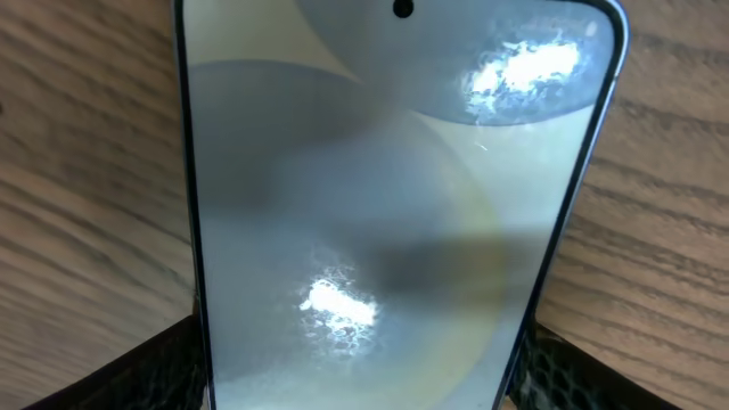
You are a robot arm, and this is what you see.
**Work out how much the end effector should move sideways and vertically to point at the phone @ column 365, row 205.**
right by 0.1 cm and up by 3.8 cm

**Need depth of the phone @ column 365, row 205 from the camera.**
approximately 7.7 cm

